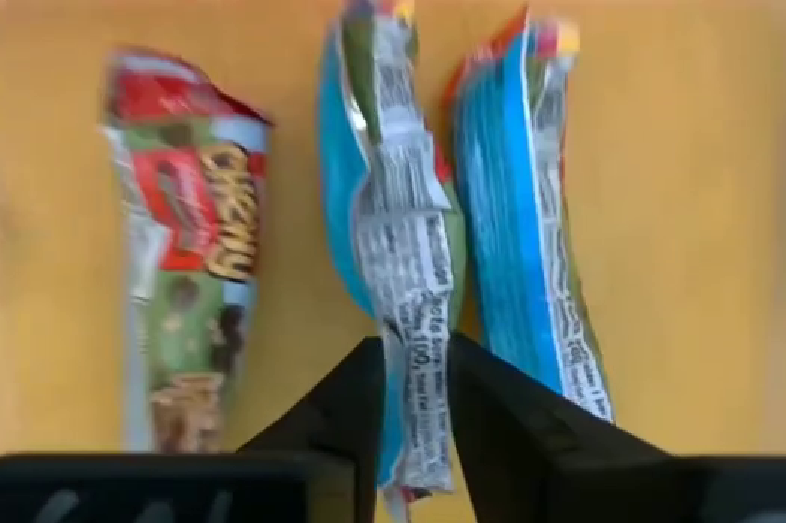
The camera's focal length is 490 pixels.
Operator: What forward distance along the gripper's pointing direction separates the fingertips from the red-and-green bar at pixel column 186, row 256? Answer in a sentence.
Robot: The along-axis distance from the fingertips to the red-and-green bar at pixel column 186, row 256 works out to 0.007 meters.
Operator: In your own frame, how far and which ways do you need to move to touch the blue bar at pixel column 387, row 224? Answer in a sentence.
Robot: In the end effector's own frame, reaching the blue bar at pixel column 387, row 224 takes a move of 0.006 meters to the left, 0.031 meters up and 0.004 meters back.
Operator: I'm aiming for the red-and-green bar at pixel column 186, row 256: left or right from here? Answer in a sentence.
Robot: Relative to the end effector, the red-and-green bar at pixel column 186, row 256 falls on the left.
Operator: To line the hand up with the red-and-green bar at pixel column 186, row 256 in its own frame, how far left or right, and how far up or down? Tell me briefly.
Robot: You'd move 0.051 meters to the left and 0.021 meters up.
